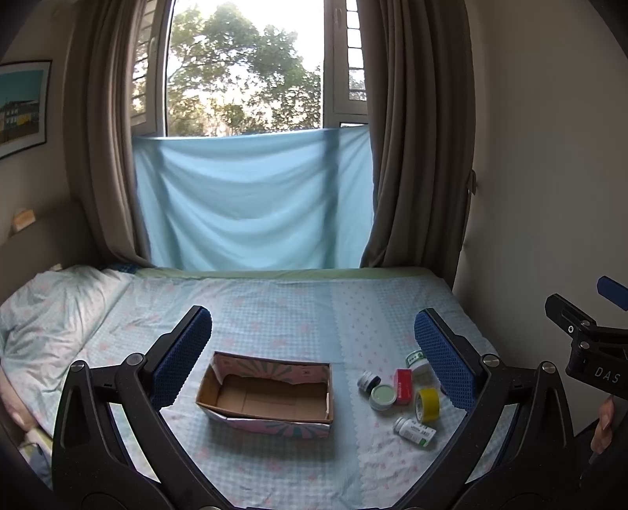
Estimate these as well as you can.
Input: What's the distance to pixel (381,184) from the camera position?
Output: 96.6cm
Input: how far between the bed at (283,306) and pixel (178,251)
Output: 81.7cm
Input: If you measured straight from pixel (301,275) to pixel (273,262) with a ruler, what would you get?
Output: 32.0cm
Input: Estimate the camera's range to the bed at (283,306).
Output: 87.9cm
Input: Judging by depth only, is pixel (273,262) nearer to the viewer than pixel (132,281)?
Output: nope
